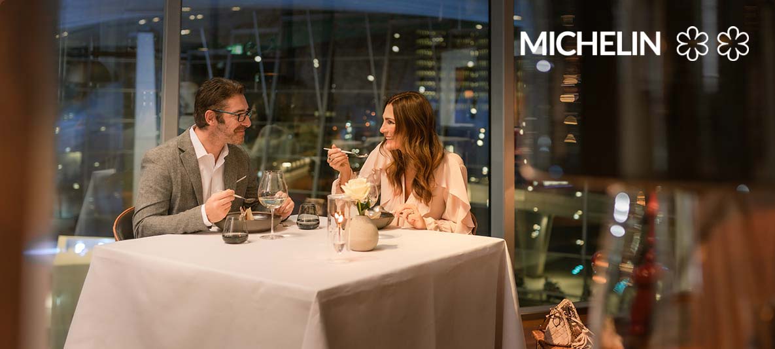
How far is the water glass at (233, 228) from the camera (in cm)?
185.7
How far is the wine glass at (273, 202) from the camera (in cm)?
202.0
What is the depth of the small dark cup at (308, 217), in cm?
226.0
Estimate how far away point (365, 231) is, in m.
1.785
